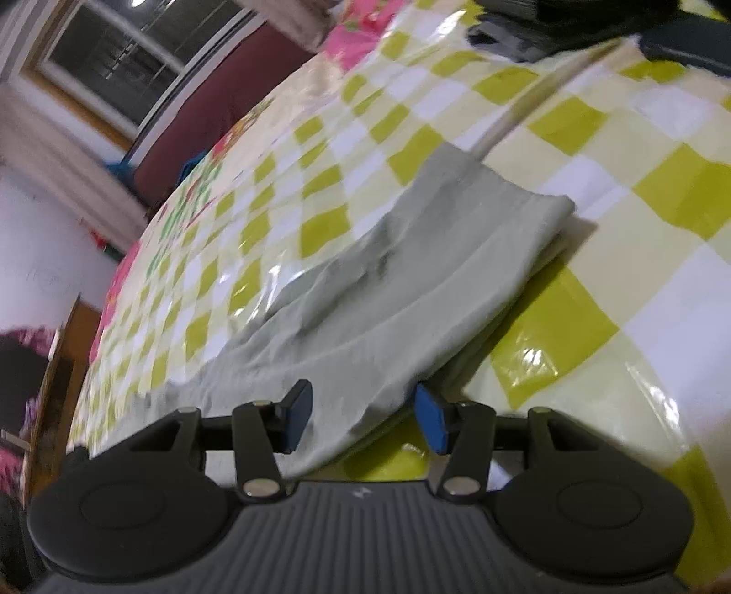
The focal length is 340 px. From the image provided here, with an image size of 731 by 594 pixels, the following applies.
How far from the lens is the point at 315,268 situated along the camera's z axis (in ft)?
0.94

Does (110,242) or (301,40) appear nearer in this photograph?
(301,40)

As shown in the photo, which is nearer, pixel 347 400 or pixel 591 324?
pixel 591 324

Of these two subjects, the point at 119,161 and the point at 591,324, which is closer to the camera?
the point at 591,324

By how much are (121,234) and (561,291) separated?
282.0cm

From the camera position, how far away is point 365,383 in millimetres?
169

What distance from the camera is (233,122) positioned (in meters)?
1.82

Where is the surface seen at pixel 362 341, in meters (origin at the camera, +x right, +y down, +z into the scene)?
(0.002, 0.018, 0.186)

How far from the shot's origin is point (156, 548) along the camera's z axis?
0.121ft

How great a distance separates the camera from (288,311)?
26.5 cm

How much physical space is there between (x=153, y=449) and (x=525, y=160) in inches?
9.41

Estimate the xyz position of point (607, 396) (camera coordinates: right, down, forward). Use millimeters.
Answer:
(86, 31, 92)

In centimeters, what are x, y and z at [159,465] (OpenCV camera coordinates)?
(-4.1, 3.3, 5.6)

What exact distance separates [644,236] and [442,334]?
0.11m

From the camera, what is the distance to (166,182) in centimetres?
199.5

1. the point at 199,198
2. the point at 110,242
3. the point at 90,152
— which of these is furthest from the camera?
the point at 110,242

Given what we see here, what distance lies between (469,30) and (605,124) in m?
0.25

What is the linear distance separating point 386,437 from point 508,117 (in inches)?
9.33

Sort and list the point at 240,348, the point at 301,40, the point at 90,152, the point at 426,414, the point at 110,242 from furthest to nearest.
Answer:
the point at 110,242 > the point at 90,152 > the point at 301,40 > the point at 240,348 > the point at 426,414

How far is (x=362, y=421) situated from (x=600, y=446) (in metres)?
0.11

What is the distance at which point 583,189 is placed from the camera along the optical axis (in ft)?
0.48

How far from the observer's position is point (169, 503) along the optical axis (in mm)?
48

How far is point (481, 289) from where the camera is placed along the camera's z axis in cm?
16.1
